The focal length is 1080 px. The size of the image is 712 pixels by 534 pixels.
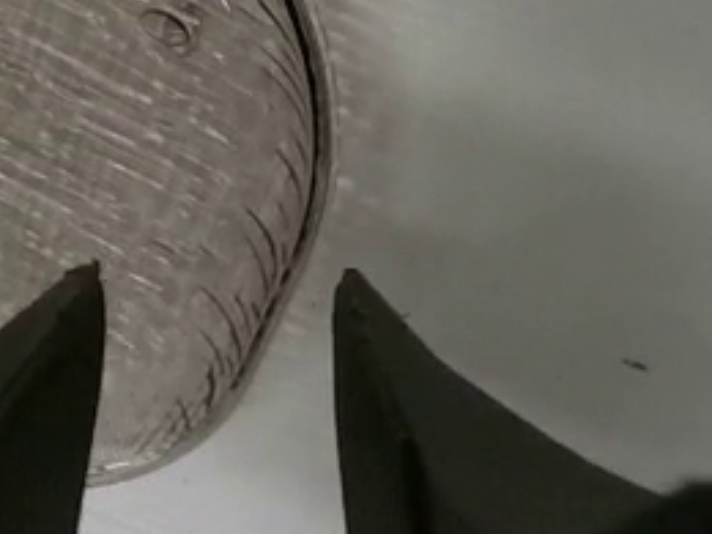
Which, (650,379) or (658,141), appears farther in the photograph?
(650,379)

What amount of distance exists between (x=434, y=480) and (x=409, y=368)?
1.14 inches

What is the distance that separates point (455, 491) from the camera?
0.254 ft

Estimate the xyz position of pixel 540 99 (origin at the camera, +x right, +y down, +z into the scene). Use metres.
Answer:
(0.030, -0.028, 0.180)

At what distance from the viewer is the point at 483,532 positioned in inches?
2.52

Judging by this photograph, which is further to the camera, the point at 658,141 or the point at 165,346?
the point at 165,346

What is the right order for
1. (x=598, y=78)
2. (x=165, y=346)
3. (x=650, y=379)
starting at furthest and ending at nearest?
(x=165, y=346) > (x=650, y=379) > (x=598, y=78)

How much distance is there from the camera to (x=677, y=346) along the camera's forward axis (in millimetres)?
196

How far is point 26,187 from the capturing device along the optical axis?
0.21m

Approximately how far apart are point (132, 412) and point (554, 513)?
0.17 m

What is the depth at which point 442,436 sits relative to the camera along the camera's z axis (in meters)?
0.09

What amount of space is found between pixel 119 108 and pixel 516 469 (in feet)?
0.44

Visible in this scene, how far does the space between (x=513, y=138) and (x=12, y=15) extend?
95mm

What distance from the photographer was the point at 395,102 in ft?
0.61

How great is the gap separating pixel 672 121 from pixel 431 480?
113 millimetres

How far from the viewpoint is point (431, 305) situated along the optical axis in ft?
0.67

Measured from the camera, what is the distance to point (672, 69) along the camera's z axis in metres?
0.17

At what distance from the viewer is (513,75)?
17.9 cm

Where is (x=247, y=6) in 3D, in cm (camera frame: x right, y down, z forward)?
(-1.9, -4.5, 18.3)

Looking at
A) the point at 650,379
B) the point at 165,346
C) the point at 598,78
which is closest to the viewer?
the point at 598,78

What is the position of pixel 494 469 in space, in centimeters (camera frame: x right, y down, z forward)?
(1.0, 1.5, 8.4)

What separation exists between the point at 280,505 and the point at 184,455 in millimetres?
23
